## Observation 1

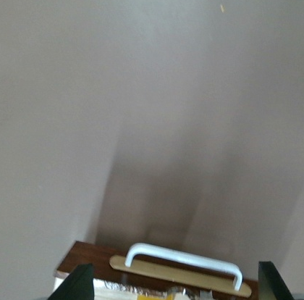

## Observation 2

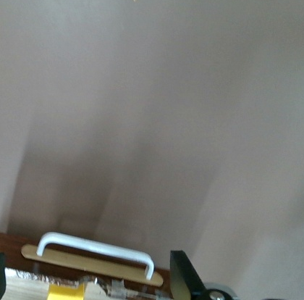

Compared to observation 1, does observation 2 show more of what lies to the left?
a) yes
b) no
b) no
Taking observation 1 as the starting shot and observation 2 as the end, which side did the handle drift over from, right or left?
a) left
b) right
b) right
